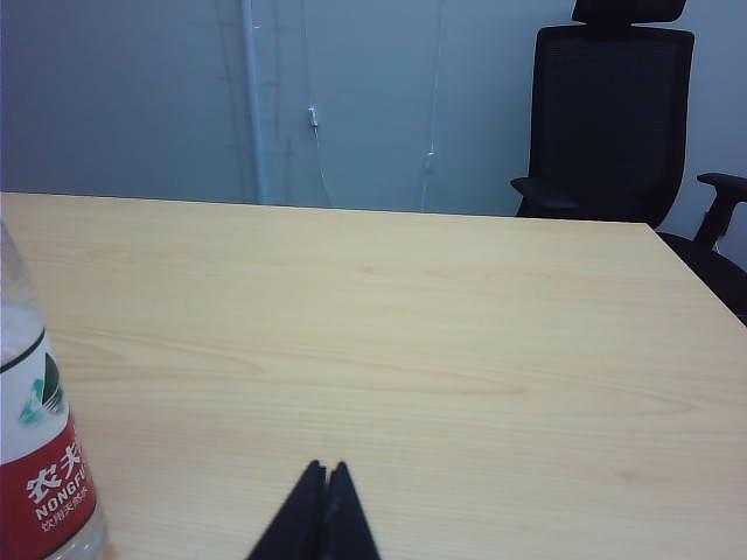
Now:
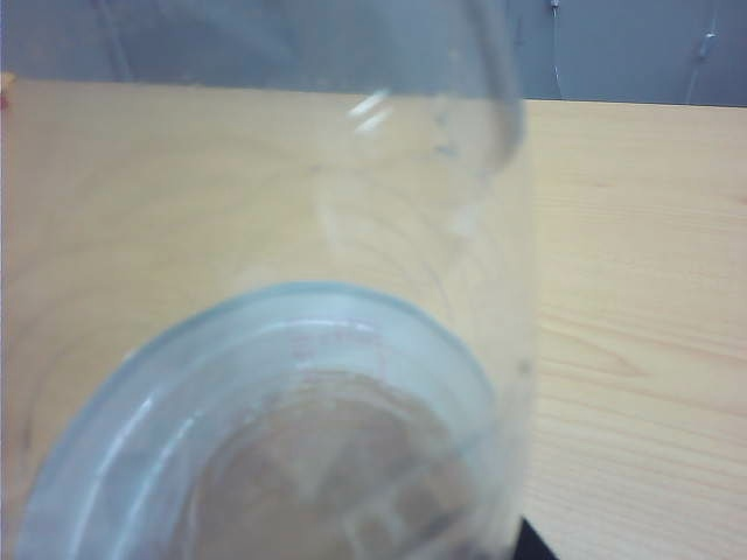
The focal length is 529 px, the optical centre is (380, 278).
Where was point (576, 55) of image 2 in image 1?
[336, 166]
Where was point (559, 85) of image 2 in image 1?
[328, 193]
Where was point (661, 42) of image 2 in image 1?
[398, 159]
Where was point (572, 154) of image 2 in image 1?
[272, 244]
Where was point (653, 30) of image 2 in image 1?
[391, 150]
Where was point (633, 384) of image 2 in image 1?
[257, 377]
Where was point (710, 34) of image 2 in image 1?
[430, 153]
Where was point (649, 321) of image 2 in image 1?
[280, 343]
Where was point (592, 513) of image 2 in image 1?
[208, 443]
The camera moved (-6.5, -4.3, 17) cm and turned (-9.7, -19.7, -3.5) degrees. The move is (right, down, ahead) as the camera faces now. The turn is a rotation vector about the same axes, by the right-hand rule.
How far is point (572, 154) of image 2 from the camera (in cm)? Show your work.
Same point in image 1: (272, 244)
Lens distortion: small
Without the rotation = (272, 244) rotated by (9.7, 19.7, 3.5) degrees = (461, 151)
Disparity in x = 461 - 572 = -111 px
Pixels from centre = 461 - 380 = 81 px
Depth = (focal length * move right - pixels from centre * move ahead) / disparity = (529 * (-6.5) - 81 * 17) / (-111) = (-3438.5 - 1377) / (-111) = -4815.5 / (-111) = 43.4 cm
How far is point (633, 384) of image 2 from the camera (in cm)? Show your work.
Same point in image 1: (257, 377)
Lens distortion: small
Without the rotation = (257, 377) rotated by (9.7, 19.7, 3.5) degrees = (439, 283)
Disparity in x = 439 - 633 = -194 px
Pixels from centre = 439 - 380 = 59 px
Depth = (focal length * move right - pixels from centre * move ahead) / disparity = (529 * (-6.5) - 59 * 17) / (-194) = (-3438.5 - 1003) / (-194) = -4441.5 / (-194) = 22.9 cm
